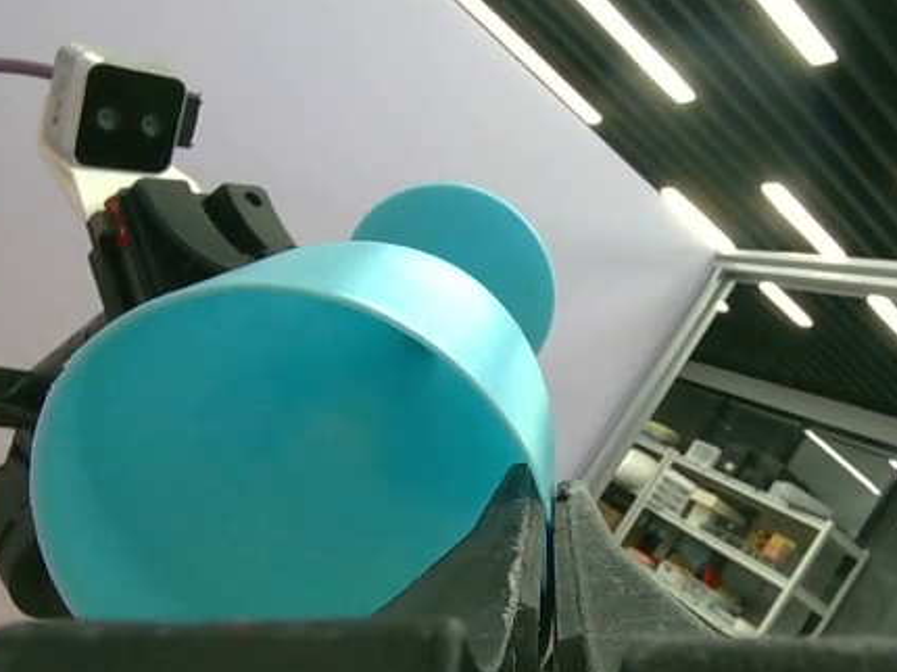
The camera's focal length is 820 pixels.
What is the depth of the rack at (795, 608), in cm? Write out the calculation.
Physical size ≈ 139.3 cm
Opposite edges: (627, 509), (839, 606)
Size in the image = √((839 - 627)² + (606 - 509)²) = 233 px
Distance = focal length · physical size / size in the image = 820 · 139.3 / 233 = 490.2 cm
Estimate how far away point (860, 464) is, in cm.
499.0
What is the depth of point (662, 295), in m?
1.01
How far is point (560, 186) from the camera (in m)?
0.91
